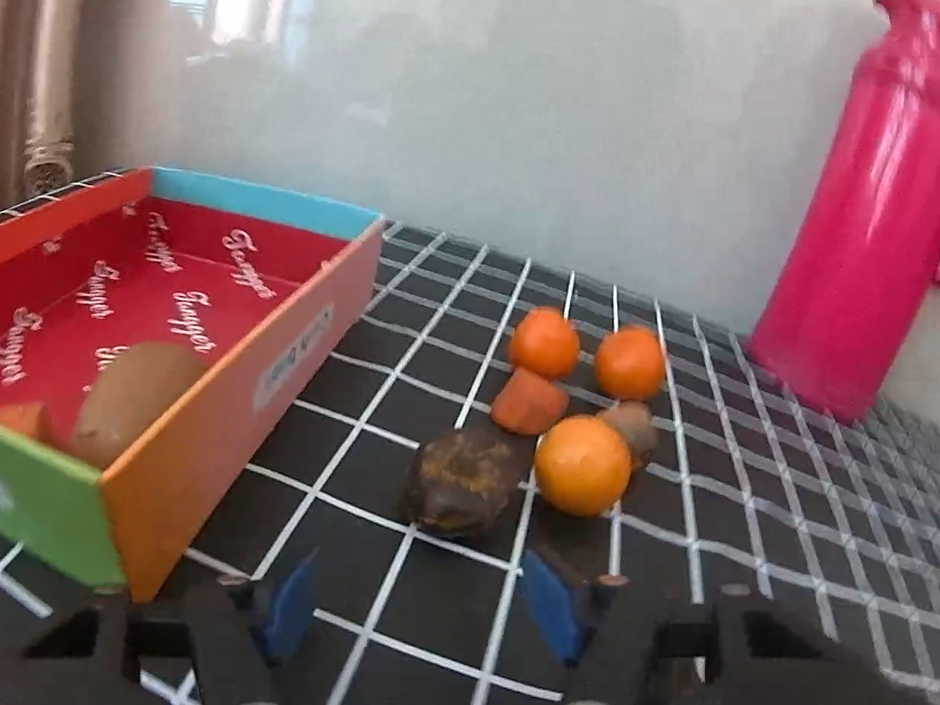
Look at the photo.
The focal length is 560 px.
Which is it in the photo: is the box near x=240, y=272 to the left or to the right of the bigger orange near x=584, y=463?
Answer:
Left.
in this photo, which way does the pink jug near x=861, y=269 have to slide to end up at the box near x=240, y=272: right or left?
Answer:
Left.
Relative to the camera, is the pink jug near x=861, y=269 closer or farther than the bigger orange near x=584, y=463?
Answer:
Farther.
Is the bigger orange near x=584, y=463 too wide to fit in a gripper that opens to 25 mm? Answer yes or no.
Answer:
Yes.
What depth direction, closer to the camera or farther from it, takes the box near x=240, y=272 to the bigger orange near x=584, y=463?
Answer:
Closer.
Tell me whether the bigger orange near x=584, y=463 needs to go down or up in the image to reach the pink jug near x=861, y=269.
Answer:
Up.
